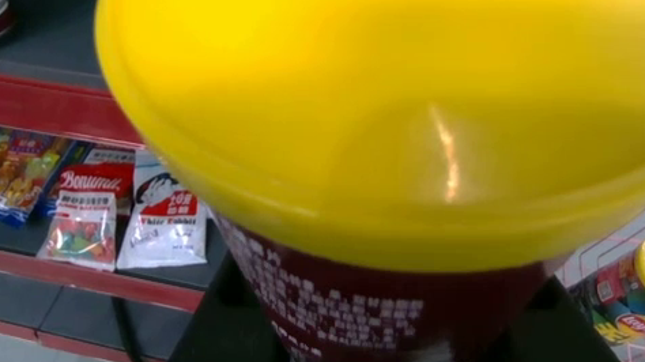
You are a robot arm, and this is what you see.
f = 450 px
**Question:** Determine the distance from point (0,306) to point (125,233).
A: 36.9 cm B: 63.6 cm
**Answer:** B

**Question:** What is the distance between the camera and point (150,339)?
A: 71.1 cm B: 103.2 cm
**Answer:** B

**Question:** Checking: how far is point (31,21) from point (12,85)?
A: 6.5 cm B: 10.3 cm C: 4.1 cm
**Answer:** A

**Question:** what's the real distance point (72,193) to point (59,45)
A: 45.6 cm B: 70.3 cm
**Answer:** A

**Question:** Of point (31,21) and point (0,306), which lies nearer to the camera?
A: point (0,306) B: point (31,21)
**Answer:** B

